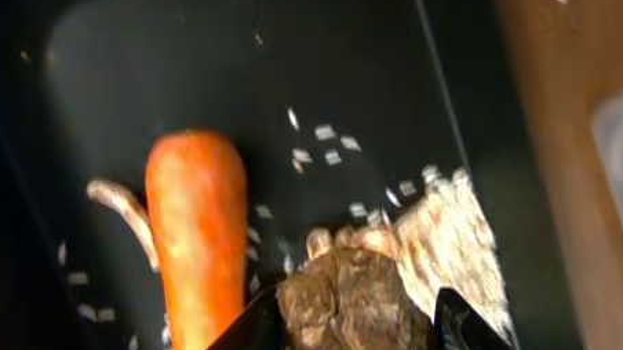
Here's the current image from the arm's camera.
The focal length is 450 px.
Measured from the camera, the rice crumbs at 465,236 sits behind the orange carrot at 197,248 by 3.7 cm.
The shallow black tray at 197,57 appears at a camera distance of 17.6 cm.
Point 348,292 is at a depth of 9.0 cm.
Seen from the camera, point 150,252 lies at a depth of 18.2 cm.
